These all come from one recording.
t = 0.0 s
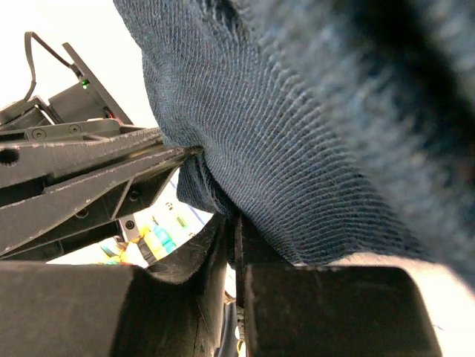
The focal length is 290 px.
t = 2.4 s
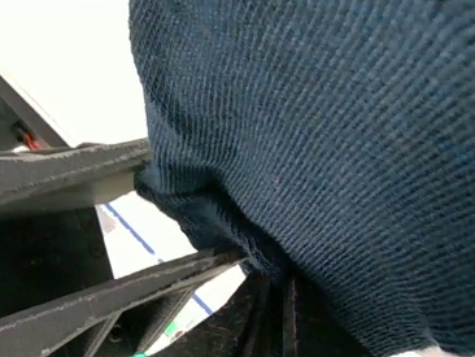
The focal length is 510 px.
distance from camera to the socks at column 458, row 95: 7 cm
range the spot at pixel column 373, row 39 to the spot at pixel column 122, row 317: 14 cm
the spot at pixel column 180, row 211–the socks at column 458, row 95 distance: 9 cm
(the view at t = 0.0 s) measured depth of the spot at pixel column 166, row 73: 10 cm
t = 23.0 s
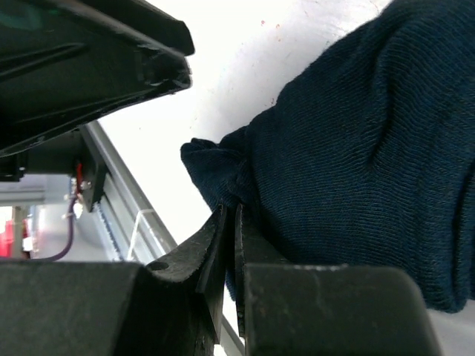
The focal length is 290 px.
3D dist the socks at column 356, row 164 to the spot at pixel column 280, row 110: 4 cm
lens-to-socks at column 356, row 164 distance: 10 cm
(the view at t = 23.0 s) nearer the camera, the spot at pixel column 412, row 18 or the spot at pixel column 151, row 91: The spot at pixel column 412, row 18
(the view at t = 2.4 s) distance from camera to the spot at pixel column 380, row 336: 11 cm
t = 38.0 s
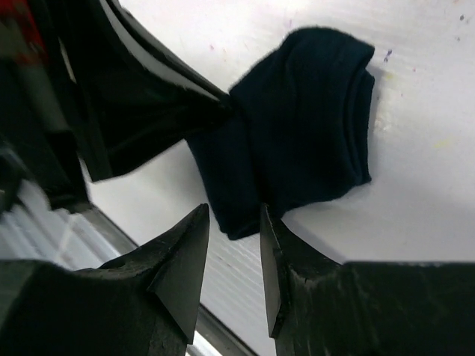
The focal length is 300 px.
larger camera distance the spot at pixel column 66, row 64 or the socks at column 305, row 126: The socks at column 305, row 126
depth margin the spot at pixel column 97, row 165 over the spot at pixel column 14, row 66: 6 cm
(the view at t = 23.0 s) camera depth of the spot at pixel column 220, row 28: 18 cm
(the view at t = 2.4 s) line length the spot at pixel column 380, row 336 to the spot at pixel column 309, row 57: 7 cm
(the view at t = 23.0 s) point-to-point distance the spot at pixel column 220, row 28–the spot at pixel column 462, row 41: 14 cm
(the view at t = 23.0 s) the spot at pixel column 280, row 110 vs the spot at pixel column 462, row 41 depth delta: 5 cm
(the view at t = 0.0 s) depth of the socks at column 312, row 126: 7 cm
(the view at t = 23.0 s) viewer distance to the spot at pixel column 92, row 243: 37 cm
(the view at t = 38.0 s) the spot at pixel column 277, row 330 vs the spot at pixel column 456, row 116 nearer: The spot at pixel column 277, row 330
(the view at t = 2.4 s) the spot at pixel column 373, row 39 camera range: 7 cm
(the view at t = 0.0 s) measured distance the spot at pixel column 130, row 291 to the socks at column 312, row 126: 5 cm
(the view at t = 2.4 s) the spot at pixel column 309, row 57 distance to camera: 9 cm
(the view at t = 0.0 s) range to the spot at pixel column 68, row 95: 39 cm
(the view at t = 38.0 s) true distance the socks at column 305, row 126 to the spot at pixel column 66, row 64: 11 cm
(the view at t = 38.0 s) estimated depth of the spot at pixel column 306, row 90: 15 cm
